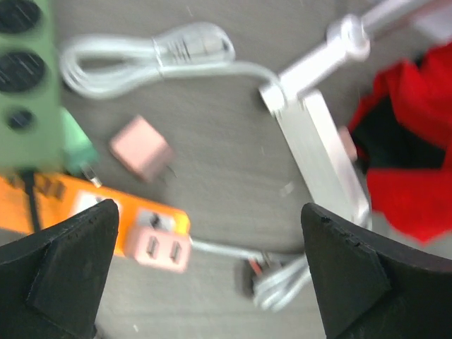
If this picture were rotated 90 degrees clockwise, which of the green power strip at column 13, row 78 or the white power strip at column 324, row 148 would be further left?
A) the white power strip
B) the green power strip
A) the white power strip
With only leftward moves allowed in the camera's view, which of the pink plug at column 159, row 247 or the white power strip at column 324, row 148 should be moved to close the gap between them?
A) the pink plug
B) the white power strip
B) the white power strip
From the camera's viewpoint, would 'go right of the pink plug at column 159, row 247' be a good hint for finding the orange power strip at column 6, row 205?
A) no
B) yes
A) no
If a detector's box for the white power strip at column 324, row 148 landed squarely on the green power strip at column 13, row 78, is the box displaced to the right or left of where it belongs?
A) left
B) right
A) left
Zoomed in at the bottom of this image and scrolling up, which of the orange power strip at column 6, row 205 or the white power strip at column 324, row 148 comes into view first?
A) the orange power strip
B) the white power strip
A) the orange power strip
With two side-by-side cameras at this spot, which would have the bigger pixel offset between views: the green power strip at column 13, row 78 or the white power strip at column 324, row 148?
A) the green power strip
B) the white power strip
A) the green power strip
